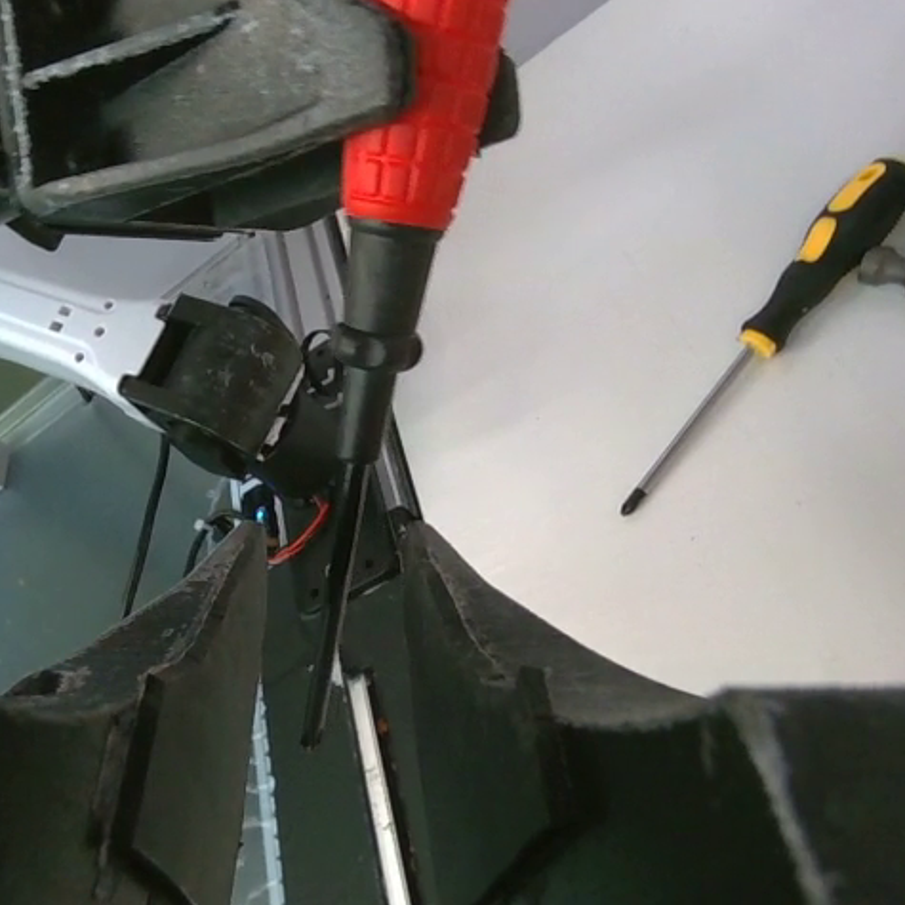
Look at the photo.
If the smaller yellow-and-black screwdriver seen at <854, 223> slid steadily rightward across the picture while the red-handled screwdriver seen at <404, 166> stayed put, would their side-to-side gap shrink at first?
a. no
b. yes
a.
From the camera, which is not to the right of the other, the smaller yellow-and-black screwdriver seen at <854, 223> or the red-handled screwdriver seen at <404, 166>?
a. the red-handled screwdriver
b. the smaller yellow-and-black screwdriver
a.
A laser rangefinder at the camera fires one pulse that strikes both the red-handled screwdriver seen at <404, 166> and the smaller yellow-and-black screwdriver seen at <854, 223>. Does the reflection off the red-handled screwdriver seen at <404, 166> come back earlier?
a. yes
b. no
a.
